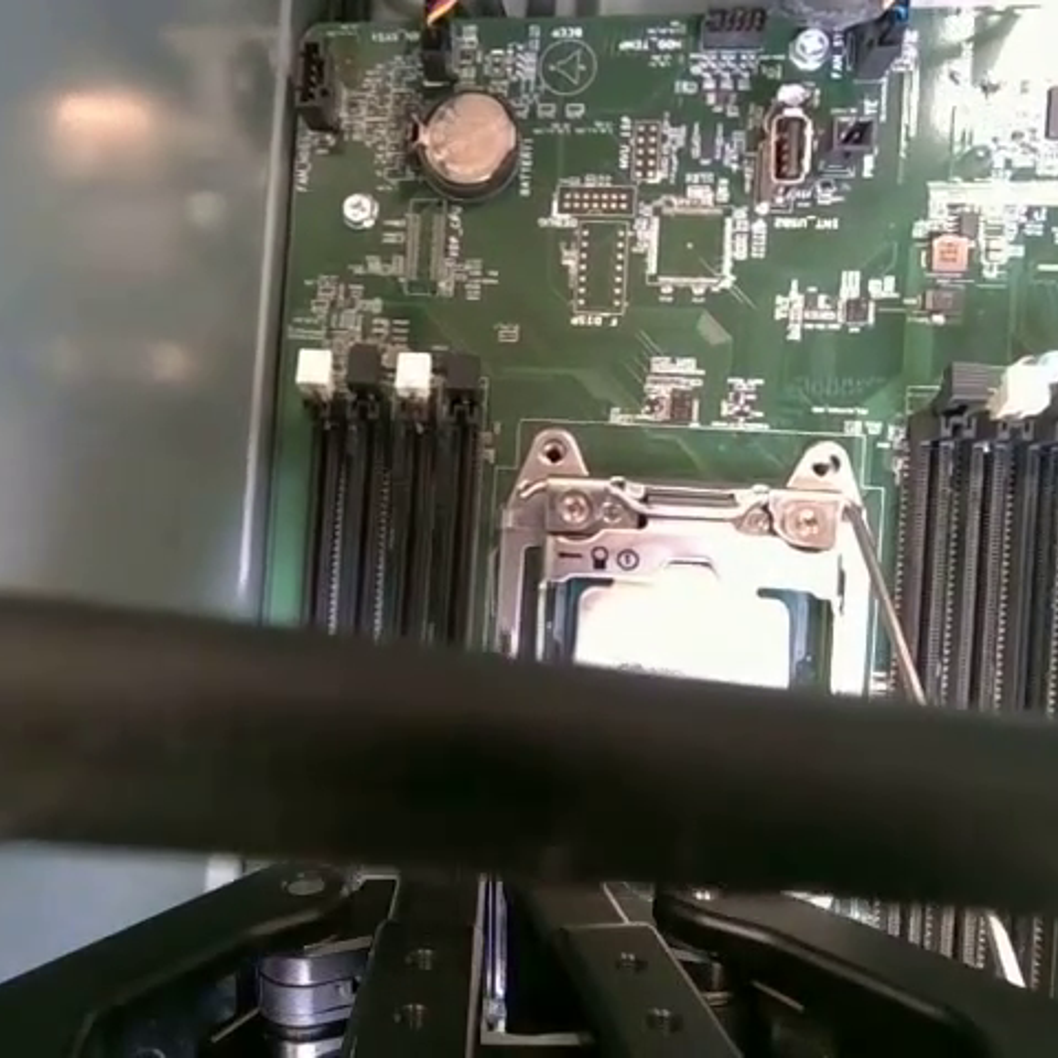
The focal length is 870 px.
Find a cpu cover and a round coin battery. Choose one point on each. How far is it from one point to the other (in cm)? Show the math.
Cpu cover: at (675, 519), depth ≈ 17.8 cm
Round coin battery: at (466, 144), depth ≈ 18.6 cm
Offset across the image ≈ 9.1 cm
Depth offset = 18.6 - 17.8 = 0.8 cm
Distance = √(offset across the image² + depth offset²) = √(9.1² + 0.8²) = 9.1 cm
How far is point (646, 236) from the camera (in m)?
0.18
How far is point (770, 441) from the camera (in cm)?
18.1
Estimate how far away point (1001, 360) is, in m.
0.17
